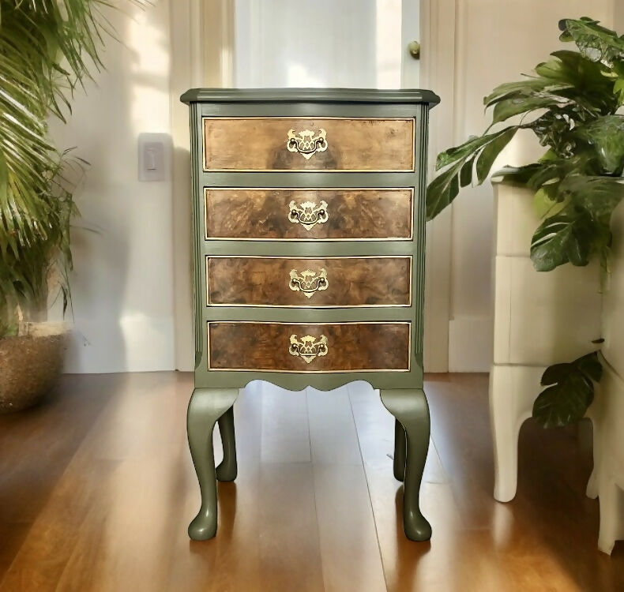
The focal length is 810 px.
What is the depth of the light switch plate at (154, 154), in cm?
275.6
